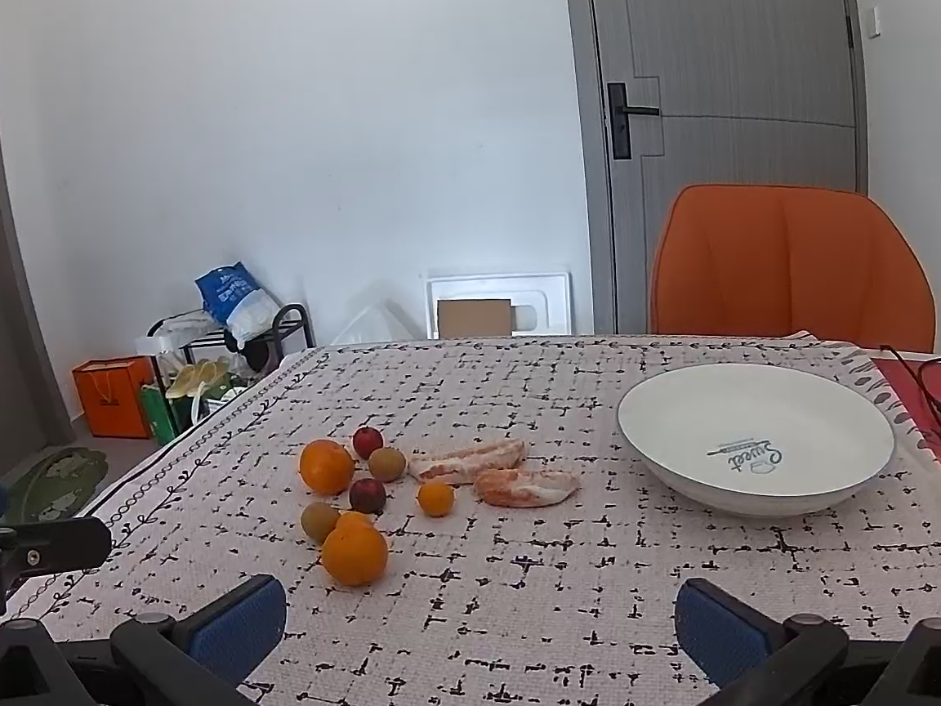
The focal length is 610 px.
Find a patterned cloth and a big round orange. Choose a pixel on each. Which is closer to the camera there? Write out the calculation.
Patterned cloth: at (502, 627), depth ~ 30.5 cm
Big round orange: at (326, 465), depth ~ 43.0 cm
Comparison: 30.5 < 43.0
Closer: patterned cloth
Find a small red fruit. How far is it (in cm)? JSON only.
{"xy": [367, 443], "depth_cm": 47.2}
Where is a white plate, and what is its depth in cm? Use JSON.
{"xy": [743, 439], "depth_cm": 43.6}
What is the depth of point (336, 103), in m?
1.75
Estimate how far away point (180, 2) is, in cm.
163.7
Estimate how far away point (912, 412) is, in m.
0.46
